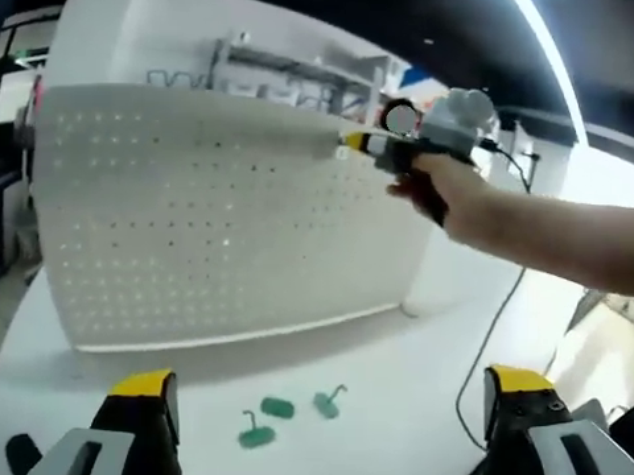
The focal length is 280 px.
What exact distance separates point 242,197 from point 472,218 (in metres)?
0.273

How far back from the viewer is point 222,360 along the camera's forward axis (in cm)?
38.5

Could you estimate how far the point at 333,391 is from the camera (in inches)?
14.66

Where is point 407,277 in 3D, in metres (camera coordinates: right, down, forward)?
(0.210, 0.093, 0.626)

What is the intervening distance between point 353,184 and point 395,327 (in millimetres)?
321

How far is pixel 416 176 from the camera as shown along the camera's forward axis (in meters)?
0.298

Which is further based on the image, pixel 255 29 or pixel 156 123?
pixel 255 29

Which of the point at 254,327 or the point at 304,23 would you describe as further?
the point at 304,23

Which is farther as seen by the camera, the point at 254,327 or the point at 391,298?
the point at 391,298

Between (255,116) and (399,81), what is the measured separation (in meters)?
3.115

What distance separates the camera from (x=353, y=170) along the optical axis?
43.2 centimetres

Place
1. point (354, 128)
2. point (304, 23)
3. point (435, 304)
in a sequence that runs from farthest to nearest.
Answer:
point (304, 23)
point (435, 304)
point (354, 128)

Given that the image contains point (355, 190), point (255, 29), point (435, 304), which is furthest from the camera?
point (255, 29)

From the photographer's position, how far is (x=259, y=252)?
1.321ft

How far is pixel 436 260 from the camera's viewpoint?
1027 millimetres

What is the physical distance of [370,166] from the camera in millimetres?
445

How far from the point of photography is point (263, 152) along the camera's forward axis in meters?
0.349

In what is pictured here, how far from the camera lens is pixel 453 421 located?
323 mm

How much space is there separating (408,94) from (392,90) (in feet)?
2.764

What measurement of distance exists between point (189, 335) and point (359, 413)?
282mm

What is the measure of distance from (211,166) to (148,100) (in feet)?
0.385

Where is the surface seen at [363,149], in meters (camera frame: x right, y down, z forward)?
(0.057, -0.109, 0.334)

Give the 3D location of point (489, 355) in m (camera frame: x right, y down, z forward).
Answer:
(0.374, 0.258, 0.490)
